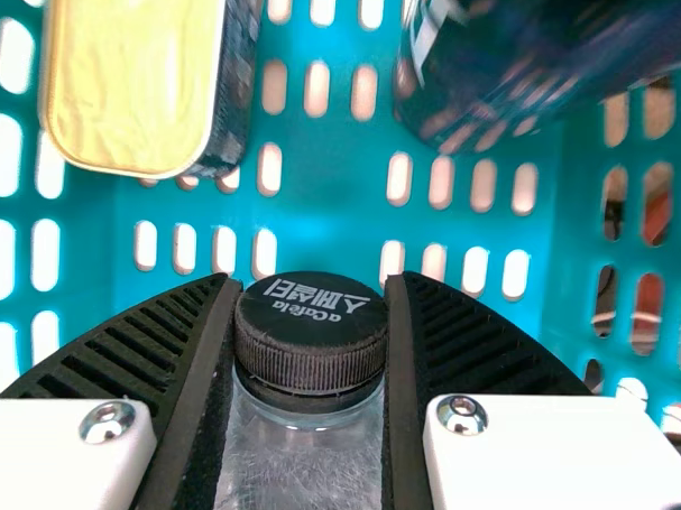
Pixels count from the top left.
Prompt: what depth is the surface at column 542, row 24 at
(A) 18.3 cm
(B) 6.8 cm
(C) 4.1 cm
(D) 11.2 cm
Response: (B)

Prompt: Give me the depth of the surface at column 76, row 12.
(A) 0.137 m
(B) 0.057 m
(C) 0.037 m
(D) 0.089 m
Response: (A)

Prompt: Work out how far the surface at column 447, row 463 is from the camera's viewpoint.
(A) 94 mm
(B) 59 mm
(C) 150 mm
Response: (B)

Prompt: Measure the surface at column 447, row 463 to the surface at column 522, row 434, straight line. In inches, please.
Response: 0.5 in

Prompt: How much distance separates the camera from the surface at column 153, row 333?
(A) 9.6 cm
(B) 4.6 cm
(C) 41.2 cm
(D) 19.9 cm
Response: (A)

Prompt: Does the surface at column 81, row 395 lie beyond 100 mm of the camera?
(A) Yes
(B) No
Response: (B)

